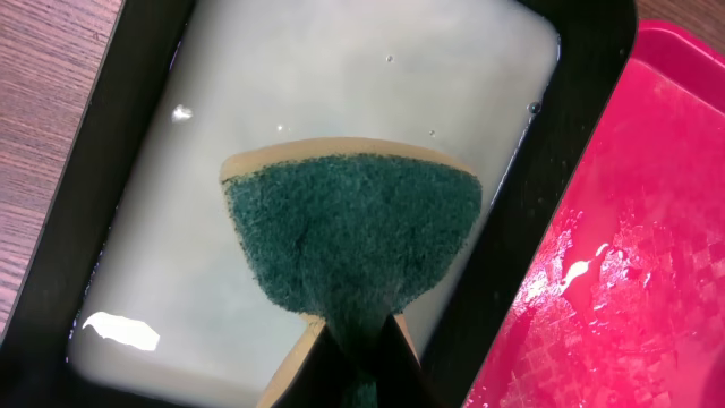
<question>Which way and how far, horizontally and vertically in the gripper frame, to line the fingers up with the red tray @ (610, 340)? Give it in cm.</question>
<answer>Right: 15.7 cm, then down: 10.6 cm.</answer>
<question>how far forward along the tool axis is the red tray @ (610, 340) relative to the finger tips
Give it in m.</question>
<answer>Roughly 0.099 m.</answer>
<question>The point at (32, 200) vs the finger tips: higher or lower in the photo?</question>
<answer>Higher.</answer>
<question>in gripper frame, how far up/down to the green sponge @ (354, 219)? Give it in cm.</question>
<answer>Up: 3.0 cm.</answer>
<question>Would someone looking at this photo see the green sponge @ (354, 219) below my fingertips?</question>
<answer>Nope.</answer>
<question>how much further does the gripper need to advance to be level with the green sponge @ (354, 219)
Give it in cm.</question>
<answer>Roughly 0.8 cm.</answer>
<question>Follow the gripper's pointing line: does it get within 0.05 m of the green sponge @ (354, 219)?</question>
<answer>Yep.</answer>
